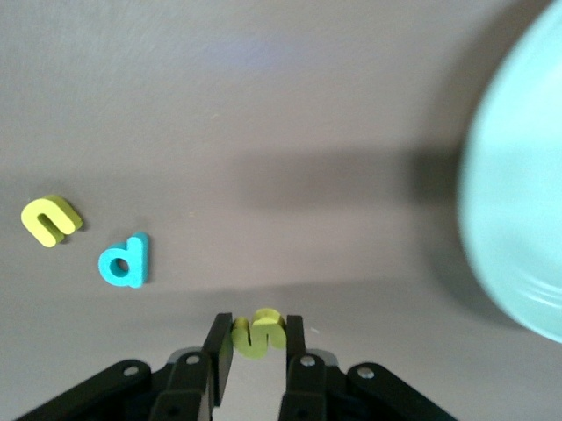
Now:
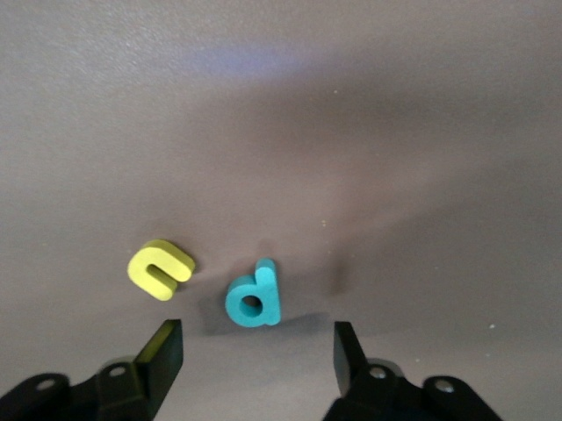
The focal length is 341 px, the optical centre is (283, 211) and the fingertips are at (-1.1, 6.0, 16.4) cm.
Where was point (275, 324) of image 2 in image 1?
[136, 288]
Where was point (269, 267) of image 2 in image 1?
[139, 239]
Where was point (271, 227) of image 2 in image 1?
[151, 207]
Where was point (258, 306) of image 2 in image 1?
[125, 269]
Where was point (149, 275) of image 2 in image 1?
[39, 223]
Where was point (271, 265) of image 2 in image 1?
[144, 238]
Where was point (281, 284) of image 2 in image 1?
[149, 255]
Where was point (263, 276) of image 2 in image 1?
[134, 245]
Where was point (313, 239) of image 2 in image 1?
[180, 225]
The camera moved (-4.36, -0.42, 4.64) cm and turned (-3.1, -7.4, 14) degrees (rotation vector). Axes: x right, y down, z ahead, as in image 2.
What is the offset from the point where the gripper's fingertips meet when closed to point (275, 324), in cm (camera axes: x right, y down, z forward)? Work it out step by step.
Same point in image 1: (136, 288)
Lens distortion: small
With the camera's turn undone = (136, 288) rotated by (3.1, 7.4, -14) degrees = (206, 292)
Disparity in x = 206 - 275 = -69 px
Pixels from centre = 206 - 283 = -77 px
Depth = (focal length * move right - pixels from centre * move ahead) / disparity = (341 * (-4.36) - (-77) * 4.64) / (-69) = (-1486.76 - (-357.28)) / (-69) = -1129.48 / (-69) = 16.4 cm
Right of the camera = (x - centre x) * depth / focal length = (275 - 283) * 16.4 / 341 = -0.4 cm
Down from the camera = (y - centre y) * depth / focal length = (324 - 211) * 16.4 / 341 = 5.4 cm
Offset = (right, down, depth) - fingertips = (-0.4, 5.4, 16.4) - (-1.1, 6.0, 16.4) = (0.7, -0.6, 0.0) cm
Between the fingers? yes
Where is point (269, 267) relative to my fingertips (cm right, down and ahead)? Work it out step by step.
Same point in image 1: (139, 239)
Lens distortion: small
With the camera's turn undone = (139, 239) rotated by (3.1, 7.4, -14) degrees = (197, 247)
Disparity in x = 197 - 269 = -72 px
Pixels from centre = 197 - 283 = -86 px
Depth = (focal length * move right - pixels from centre * move ahead) / disparity = (341 * (-4.36) - (-86) * 4.64) / (-72) = (-1486.76 - (-399.04)) / (-72) = -1087.72 / (-72) = 15.1 cm
Right of the camera = (x - centre x) * depth / focal length = (269 - 283) * 15.1 / 341 = -0.6 cm
Down from the camera = (y - centre y) * depth / focal length = (267 - 211) * 15.1 / 341 = 2.5 cm
Offset = (right, down, depth) - fingertips = (-0.6, 2.5, 15.1) - (-1.1, 6.0, 16.4) = (0.5, -3.5, -1.3) cm
Between the fingers? no
